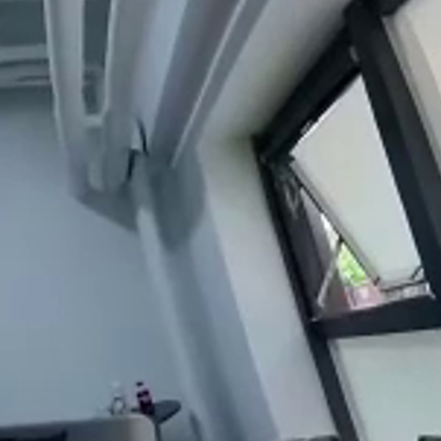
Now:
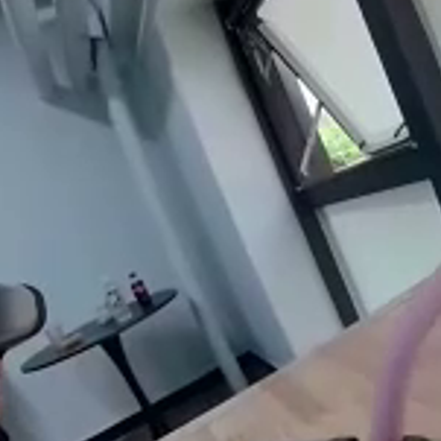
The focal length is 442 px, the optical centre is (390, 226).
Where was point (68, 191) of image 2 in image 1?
[86, 289]
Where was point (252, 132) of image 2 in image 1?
[275, 261]
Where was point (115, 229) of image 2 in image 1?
[126, 333]
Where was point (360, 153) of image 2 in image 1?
[374, 288]
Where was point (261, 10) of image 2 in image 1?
[294, 150]
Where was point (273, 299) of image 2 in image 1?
[278, 424]
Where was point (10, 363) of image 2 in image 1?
out of view
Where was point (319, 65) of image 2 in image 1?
[344, 206]
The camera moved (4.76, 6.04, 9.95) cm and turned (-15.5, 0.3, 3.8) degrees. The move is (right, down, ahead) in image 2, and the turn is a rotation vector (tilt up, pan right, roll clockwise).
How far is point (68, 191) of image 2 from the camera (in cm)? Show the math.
Match in image 1: (86, 289)
Lens distortion: too large to triangulate
Depth by eye: about 209.8 cm
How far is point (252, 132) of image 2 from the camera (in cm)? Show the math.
Match in image 1: (275, 261)
Lens distortion: too large to triangulate
Depth by eye: about 170.4 cm
